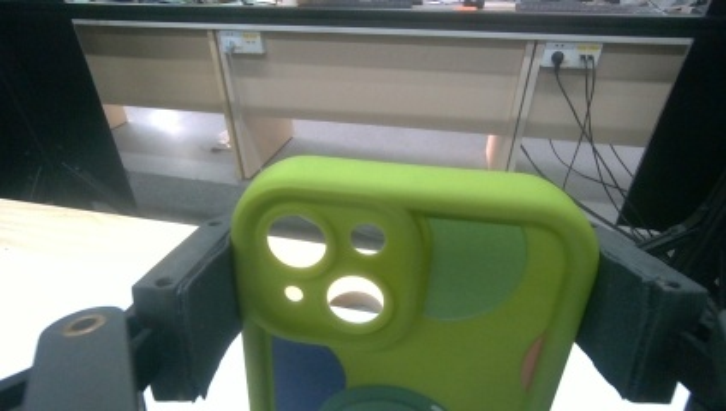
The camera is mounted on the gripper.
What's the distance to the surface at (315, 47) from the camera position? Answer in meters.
1.39

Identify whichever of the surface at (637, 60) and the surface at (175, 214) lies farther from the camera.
surface at (175, 214)

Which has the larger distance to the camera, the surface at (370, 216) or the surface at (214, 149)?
surface at (214, 149)

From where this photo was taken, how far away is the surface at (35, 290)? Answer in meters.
0.32

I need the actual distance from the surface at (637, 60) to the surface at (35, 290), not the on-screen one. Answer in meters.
1.54

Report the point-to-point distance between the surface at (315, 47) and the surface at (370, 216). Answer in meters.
1.47

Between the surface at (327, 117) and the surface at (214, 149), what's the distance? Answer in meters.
0.86

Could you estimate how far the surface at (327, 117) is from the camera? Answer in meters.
1.55

